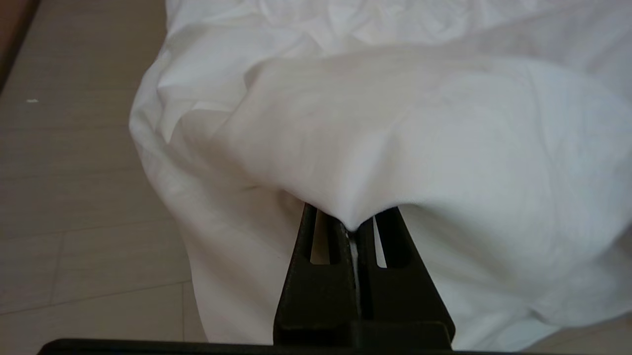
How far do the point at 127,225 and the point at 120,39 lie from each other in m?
1.020

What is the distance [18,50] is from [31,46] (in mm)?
50

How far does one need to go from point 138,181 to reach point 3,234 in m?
0.363

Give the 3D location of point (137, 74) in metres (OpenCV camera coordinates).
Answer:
(-0.766, -0.460, 1.359)

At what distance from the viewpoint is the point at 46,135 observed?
3.615 ft

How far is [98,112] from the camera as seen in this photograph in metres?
1.204

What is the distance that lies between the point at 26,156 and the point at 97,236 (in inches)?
16.07

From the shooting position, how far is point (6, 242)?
875 millimetres

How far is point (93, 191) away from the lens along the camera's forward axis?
3.327ft

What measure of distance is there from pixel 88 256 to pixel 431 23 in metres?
1.033

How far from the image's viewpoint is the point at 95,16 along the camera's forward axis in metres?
1.564

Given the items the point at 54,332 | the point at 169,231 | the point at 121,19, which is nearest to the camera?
the point at 54,332

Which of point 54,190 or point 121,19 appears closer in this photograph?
point 54,190

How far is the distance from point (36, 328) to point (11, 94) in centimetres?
91.0

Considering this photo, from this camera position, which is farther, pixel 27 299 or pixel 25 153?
pixel 25 153

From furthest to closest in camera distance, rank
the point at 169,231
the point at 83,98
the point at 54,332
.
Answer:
the point at 83,98 → the point at 169,231 → the point at 54,332

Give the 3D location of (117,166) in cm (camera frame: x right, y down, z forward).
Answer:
(-67.7, -5.2, 108.2)

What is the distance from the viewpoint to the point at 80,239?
915 millimetres

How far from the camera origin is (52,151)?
1070 mm

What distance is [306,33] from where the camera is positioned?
490 millimetres

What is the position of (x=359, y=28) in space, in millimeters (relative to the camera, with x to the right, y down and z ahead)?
(69, -253, 524)

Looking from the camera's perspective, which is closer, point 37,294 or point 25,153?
point 37,294

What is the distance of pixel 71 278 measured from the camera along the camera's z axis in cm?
85.2
